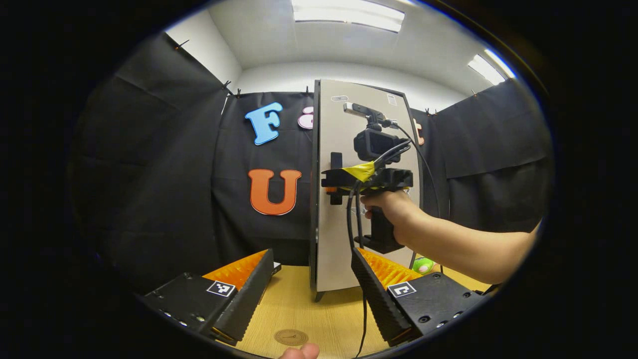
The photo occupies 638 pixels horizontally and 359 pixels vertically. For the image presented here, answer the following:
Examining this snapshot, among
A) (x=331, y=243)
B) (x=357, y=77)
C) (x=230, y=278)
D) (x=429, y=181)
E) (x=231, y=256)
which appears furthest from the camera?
(x=357, y=77)

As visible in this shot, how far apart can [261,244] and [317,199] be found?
61.5 centimetres

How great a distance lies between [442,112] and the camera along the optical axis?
0.992 meters

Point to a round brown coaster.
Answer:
[290, 337]

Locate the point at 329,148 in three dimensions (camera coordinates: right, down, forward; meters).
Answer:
(0.035, -0.105, 0.455)

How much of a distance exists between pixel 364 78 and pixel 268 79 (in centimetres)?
109.4

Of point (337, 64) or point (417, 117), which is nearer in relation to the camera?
point (417, 117)

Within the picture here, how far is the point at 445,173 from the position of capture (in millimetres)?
1008

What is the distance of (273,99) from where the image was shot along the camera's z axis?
3.373 ft

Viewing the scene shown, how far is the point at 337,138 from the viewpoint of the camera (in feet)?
1.519

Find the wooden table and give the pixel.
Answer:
[299,308]

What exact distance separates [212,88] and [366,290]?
129.2 centimetres

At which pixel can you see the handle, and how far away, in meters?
(336, 160), 0.448 meters

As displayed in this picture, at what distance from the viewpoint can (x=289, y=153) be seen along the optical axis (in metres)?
0.958

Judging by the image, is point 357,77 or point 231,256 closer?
point 231,256

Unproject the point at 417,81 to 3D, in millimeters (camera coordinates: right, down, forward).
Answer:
(1339, -1495, 1402)

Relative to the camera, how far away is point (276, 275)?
0.655 m

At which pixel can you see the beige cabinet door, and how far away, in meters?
[344, 240], 0.435 meters

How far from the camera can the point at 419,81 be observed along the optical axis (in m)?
1.402

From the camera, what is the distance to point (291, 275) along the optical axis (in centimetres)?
67.3

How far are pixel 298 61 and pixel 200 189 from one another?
6.396ft
